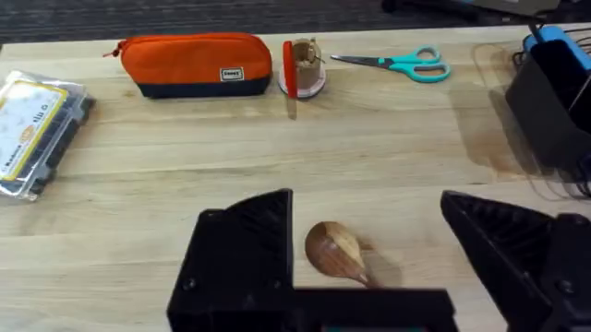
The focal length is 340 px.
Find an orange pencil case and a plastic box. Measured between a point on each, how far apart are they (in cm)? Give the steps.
Orange pencil case: at (197, 64), depth ≈ 51.7 cm
Plastic box: at (36, 120), depth ≈ 51.0 cm
Difference across the image ≈ 25.7 cm
Depth difference = 51.7 - 51.0 = 0.7 cm
Distance = sqrt(difference across the image^2 + depth difference^2) = sqrt(25.7^2 + 0.7^2) = 25.7 cm
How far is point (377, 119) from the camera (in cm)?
56.0
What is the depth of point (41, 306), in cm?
44.3
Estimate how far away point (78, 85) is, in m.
0.540
